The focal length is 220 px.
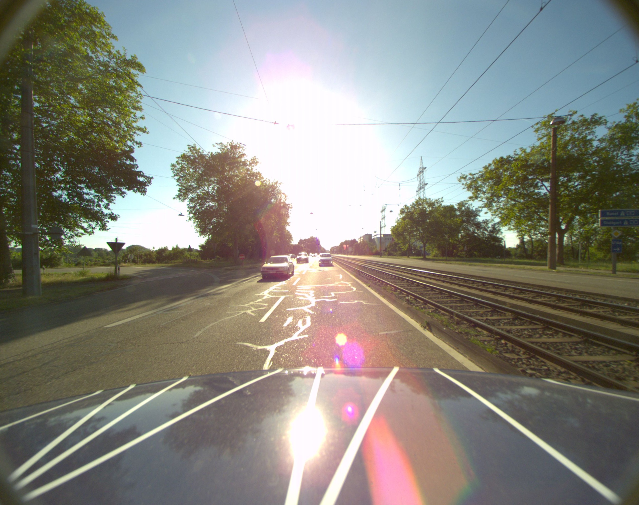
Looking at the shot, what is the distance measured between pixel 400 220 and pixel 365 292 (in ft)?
149

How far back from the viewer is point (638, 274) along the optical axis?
16283 millimetres

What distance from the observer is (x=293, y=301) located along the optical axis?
782cm

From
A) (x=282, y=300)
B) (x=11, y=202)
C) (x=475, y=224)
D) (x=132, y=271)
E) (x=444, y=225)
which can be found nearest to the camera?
(x=282, y=300)

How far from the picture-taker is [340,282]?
1236 centimetres

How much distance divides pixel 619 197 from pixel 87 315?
103 ft

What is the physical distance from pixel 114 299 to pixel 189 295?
3.20m

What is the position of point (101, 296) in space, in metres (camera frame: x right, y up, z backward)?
(-10.67, -1.99, -10.93)

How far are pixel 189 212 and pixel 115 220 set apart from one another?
46.0 ft

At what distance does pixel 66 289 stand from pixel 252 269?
499 inches

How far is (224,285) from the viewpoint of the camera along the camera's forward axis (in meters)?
12.6

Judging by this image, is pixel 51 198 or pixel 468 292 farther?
pixel 51 198

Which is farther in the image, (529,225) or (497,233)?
(497,233)

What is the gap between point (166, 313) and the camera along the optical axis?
6836 millimetres

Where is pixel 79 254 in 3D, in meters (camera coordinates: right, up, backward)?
(-24.94, 0.05, -23.19)

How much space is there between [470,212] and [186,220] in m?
67.7

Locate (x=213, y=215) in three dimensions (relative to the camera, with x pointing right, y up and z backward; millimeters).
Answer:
(-13111, 4852, -27412)

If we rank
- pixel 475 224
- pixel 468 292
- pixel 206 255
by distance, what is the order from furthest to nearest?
pixel 206 255 > pixel 475 224 > pixel 468 292

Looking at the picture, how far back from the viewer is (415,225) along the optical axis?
49725 mm

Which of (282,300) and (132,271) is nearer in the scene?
(282,300)

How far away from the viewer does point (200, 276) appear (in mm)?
18694

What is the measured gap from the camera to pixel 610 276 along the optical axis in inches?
573

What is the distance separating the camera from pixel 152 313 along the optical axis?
6.82 metres
